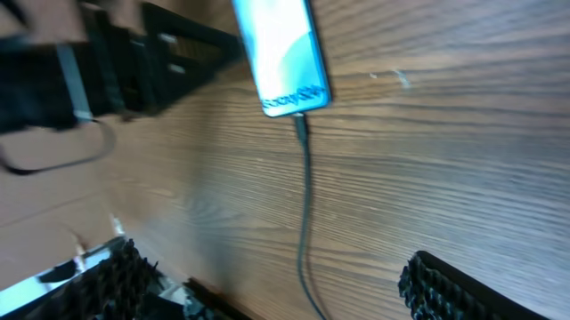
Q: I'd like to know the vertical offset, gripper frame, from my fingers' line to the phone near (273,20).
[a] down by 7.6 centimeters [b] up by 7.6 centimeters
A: [b] up by 7.6 centimeters
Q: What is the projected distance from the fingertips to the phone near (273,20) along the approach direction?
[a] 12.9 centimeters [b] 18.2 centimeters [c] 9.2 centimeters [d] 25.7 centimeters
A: [b] 18.2 centimeters
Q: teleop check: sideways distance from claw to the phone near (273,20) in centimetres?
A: Left by 0.8 centimeters.
